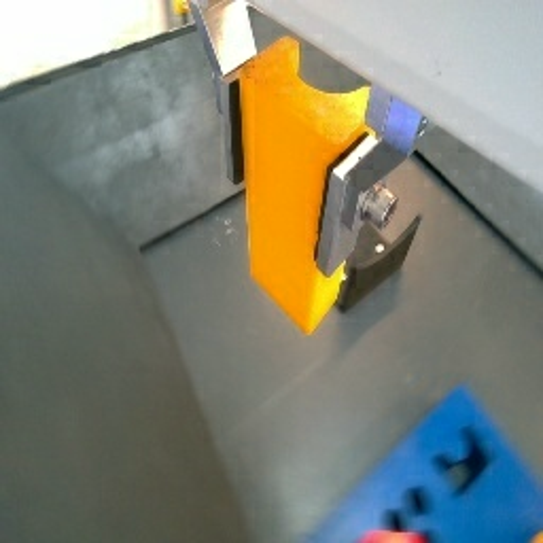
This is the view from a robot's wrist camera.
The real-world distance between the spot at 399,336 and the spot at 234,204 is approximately twenty-nine centimetres.
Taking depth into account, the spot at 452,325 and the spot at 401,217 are sixteen centimetres apart.
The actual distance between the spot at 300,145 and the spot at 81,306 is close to thirty centimetres.
